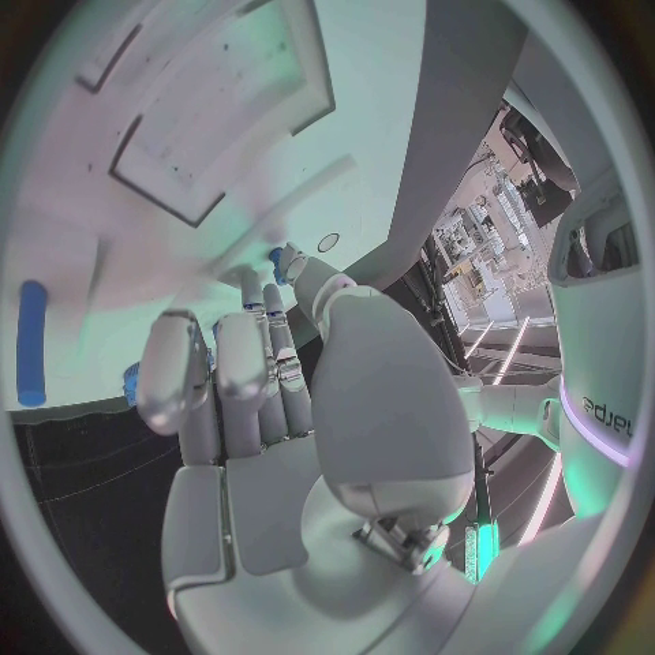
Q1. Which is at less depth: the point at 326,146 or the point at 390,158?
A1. the point at 326,146

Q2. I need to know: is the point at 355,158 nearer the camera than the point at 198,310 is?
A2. yes

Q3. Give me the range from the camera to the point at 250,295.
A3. ~5 inches

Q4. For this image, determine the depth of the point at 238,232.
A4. ~4 inches

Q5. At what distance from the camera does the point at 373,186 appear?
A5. ~5 inches

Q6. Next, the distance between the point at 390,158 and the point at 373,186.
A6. ~1 inch

